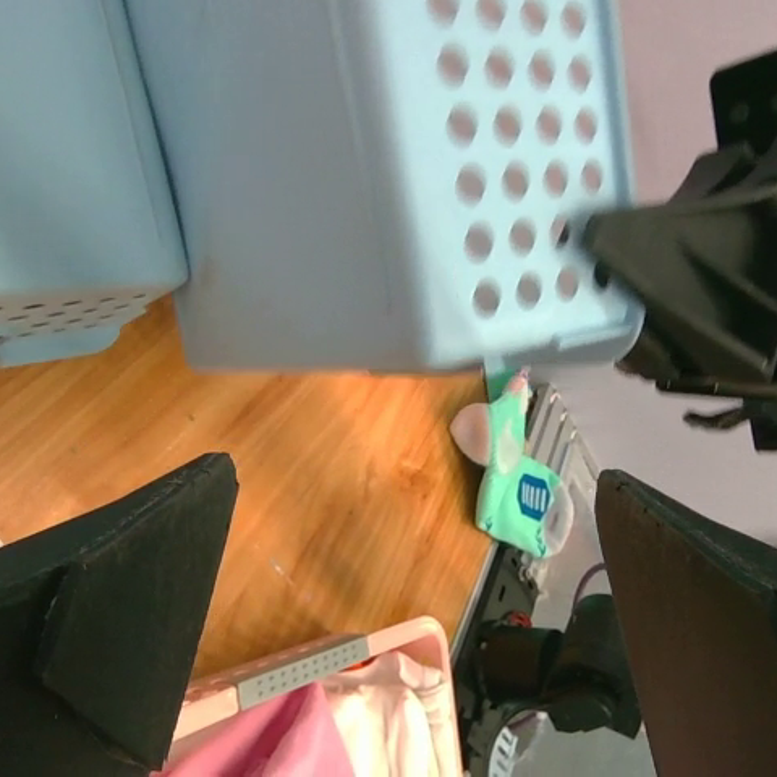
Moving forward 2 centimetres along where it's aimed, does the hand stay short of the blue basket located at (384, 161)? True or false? true
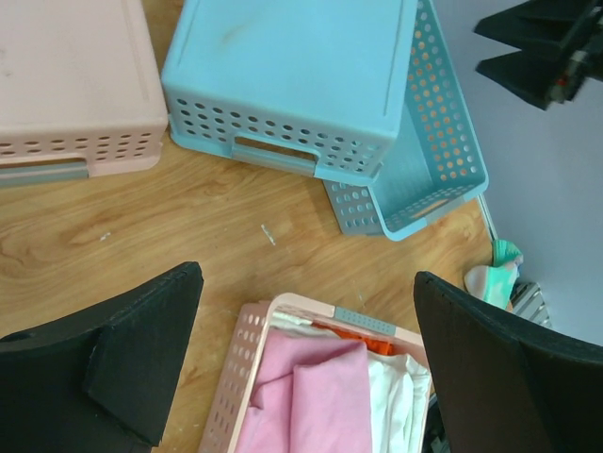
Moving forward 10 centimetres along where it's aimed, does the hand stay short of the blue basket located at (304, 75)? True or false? true
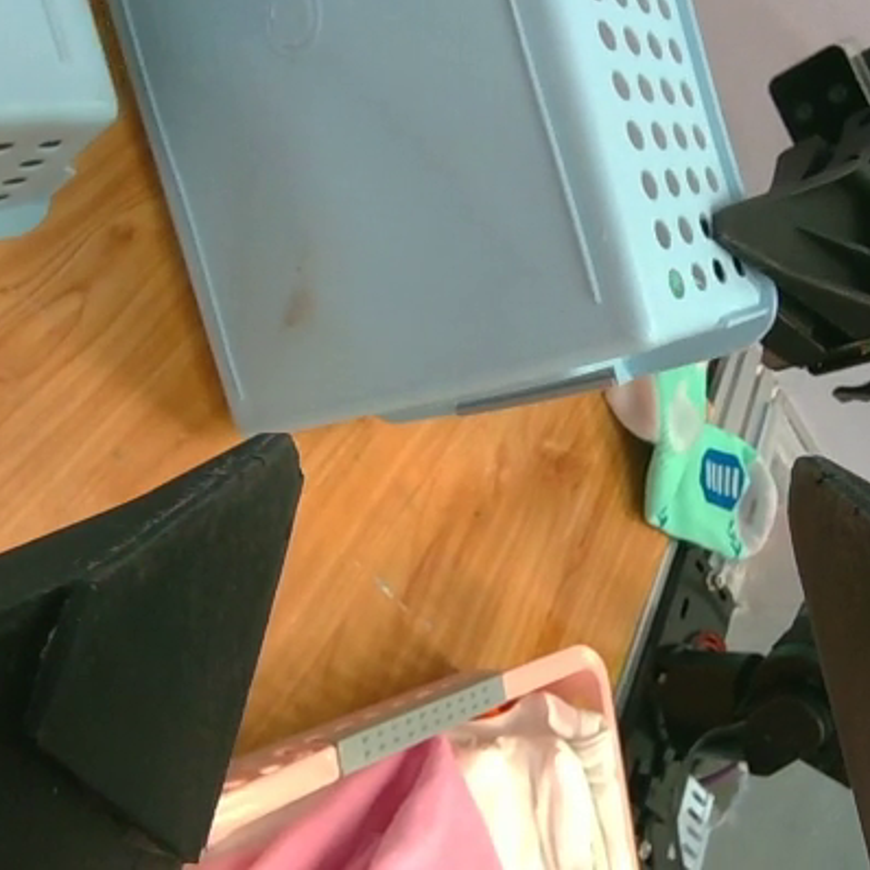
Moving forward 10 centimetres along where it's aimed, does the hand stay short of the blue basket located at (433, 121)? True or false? true
